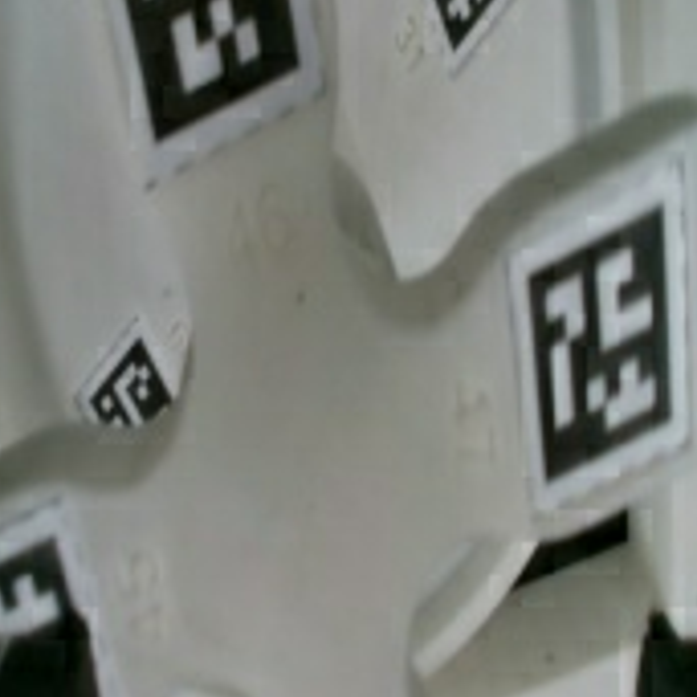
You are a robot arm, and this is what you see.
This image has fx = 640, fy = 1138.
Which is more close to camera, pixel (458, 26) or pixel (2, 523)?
pixel (2, 523)
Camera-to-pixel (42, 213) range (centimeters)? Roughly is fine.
19
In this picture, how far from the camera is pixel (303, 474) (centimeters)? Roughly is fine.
9
